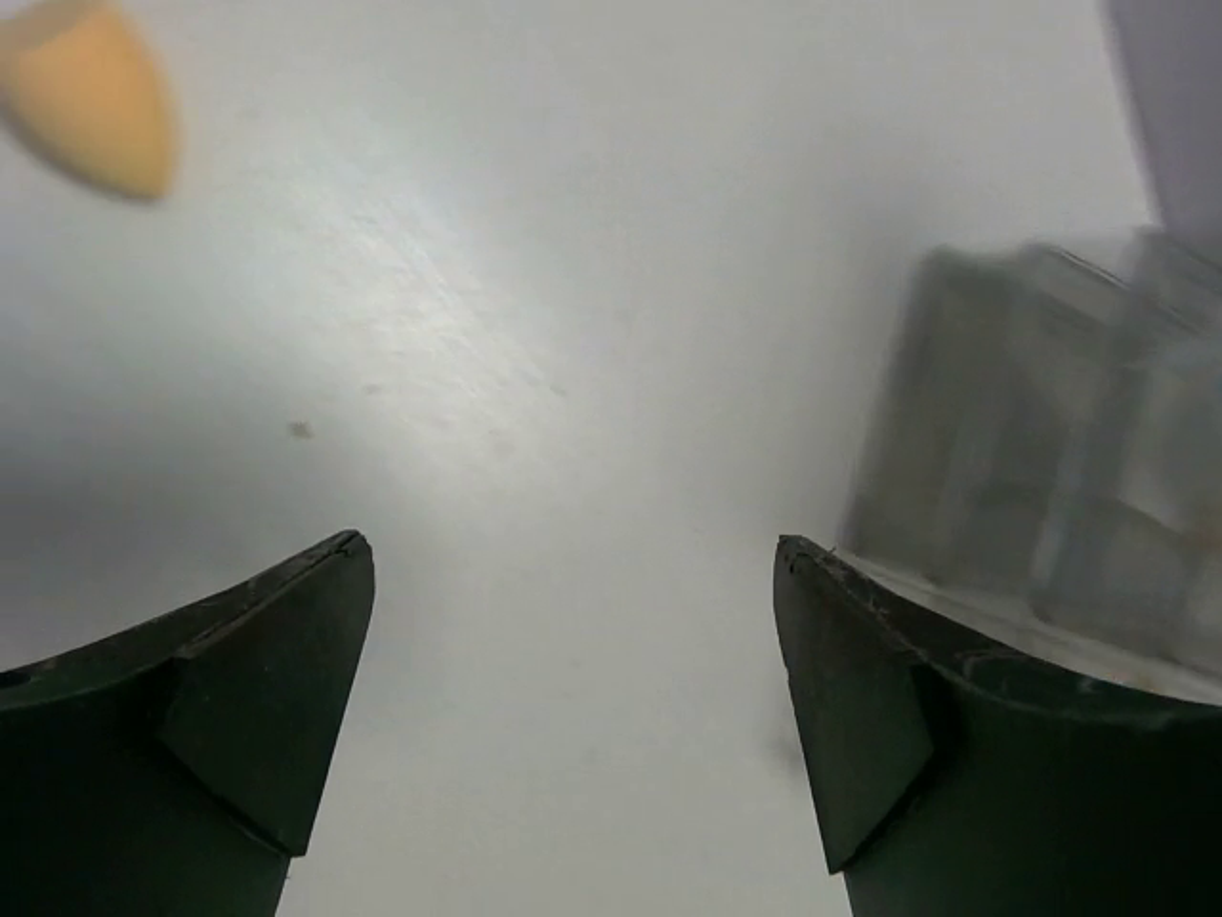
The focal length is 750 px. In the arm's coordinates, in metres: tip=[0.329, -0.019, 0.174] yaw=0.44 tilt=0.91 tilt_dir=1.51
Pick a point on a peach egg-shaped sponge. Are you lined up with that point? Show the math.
Peach egg-shaped sponge: pixel (83, 85)
Spot straight below the gripper: (367, 465)
Gap right in the image: about -0.081 m
Gap up in the image: about 0.119 m
Image right, in the arm's axes = (cos(yaw), sin(yaw)) = (cos(0.44), sin(0.44)) = (0.905, 0.426)
Image up, in the arm's axes = (-sin(yaw), cos(yaw)) = (-0.426, 0.905)
Move = gap right * image right + gap up * image up = -0.081 * (0.905, 0.426) + 0.119 * (-0.426, 0.905) = (-0.124, 0.073) m
Goal = tip + move = (0.329, -0.019) + (-0.124, 0.073) = (0.205, 0.054) m
Distance to move = sqrt((-0.124)^2 + 0.073^2) = 0.144 m
Lined up (within 0.02 m)? 0.144 >= 0.02, so no
